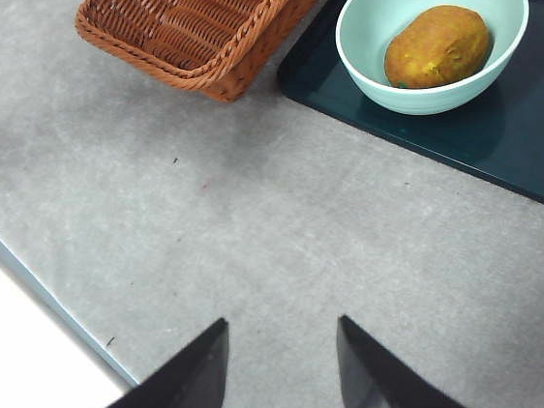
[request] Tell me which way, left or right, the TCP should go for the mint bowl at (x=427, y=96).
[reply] Right.
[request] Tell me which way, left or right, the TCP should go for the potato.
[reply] Right.
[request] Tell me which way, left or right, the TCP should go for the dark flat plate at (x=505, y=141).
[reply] Right.
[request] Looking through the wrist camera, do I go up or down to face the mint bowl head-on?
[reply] Up.
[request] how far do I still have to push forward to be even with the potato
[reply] Roughly 20.7 centimeters.
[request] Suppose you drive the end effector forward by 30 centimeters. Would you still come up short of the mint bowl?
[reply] No.
